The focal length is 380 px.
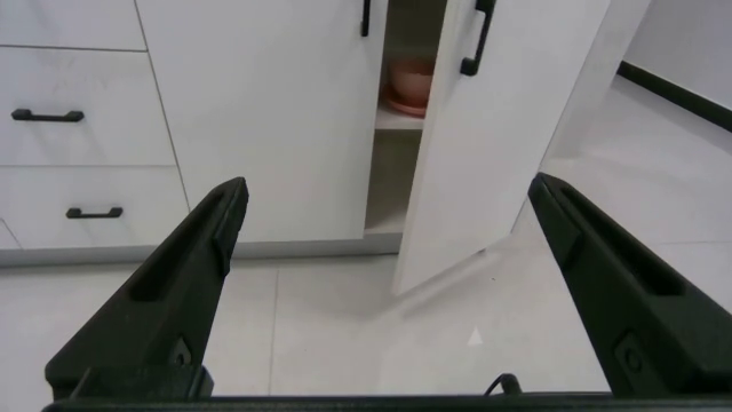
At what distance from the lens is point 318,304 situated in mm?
903

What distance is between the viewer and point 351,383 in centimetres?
76.3

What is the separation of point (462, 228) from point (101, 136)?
2.449 feet

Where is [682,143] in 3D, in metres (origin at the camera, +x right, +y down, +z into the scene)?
(1.510, -0.324, 1.766)

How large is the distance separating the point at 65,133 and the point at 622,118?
7.515ft

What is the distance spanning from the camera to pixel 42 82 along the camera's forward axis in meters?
0.638

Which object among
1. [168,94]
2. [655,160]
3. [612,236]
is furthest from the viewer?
[655,160]

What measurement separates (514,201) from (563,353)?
364mm

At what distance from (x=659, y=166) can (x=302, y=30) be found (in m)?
1.681

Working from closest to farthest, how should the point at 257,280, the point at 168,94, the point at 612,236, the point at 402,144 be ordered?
the point at 612,236 < the point at 168,94 < the point at 257,280 < the point at 402,144

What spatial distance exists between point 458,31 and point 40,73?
683 mm

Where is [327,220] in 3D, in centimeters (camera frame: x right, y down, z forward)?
(-8.7, 2.0, 89.1)

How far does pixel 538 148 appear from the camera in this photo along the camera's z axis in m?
0.831

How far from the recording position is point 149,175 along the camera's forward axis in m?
0.761

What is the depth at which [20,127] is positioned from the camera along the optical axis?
680mm

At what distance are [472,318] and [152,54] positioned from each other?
0.858 meters

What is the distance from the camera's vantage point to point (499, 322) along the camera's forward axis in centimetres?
90.6

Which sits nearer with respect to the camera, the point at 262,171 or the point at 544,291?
the point at 262,171

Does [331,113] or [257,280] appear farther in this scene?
[257,280]

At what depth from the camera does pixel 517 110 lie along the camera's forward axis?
69.7 cm

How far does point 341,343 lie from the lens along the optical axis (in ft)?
2.722

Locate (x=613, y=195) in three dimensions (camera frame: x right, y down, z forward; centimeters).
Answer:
(94.3, -6.3, 140.9)

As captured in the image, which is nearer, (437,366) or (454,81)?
(454,81)
